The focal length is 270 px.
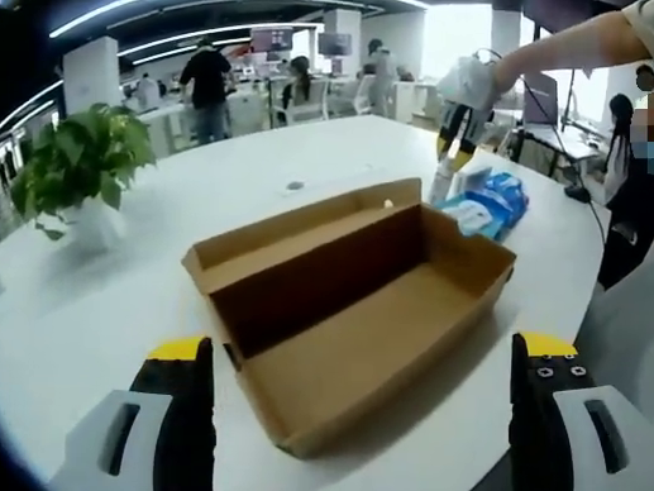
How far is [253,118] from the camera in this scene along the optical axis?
9.243 feet

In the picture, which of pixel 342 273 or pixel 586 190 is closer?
pixel 342 273

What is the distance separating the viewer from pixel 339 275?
31.6 centimetres

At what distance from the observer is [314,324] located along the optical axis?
0.30 m

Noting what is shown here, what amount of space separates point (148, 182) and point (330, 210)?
0.64 m

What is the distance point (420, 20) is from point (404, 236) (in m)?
6.09

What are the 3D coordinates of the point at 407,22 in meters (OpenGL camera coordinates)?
(1.585, 4.803, -4.073)

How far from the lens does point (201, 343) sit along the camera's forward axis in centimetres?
10.0

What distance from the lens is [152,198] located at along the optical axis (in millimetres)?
606

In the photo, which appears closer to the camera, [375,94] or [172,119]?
[172,119]

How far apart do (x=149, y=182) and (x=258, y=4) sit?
18.399 ft

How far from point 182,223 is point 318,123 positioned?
2.735 ft

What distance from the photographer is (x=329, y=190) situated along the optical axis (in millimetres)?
574

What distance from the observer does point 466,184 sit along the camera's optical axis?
0.49 m

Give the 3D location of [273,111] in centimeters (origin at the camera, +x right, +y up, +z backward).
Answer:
(-62.9, 145.2, -266.3)

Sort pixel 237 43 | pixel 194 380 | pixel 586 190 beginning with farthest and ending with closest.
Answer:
1. pixel 237 43
2. pixel 586 190
3. pixel 194 380

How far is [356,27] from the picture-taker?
4.62 m

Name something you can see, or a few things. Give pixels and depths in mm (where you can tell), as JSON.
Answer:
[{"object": "shoe box", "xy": [353, 316], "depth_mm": 311}, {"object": "bottle", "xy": [442, 181], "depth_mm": 432}, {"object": "potted plant", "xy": [70, 171]}]
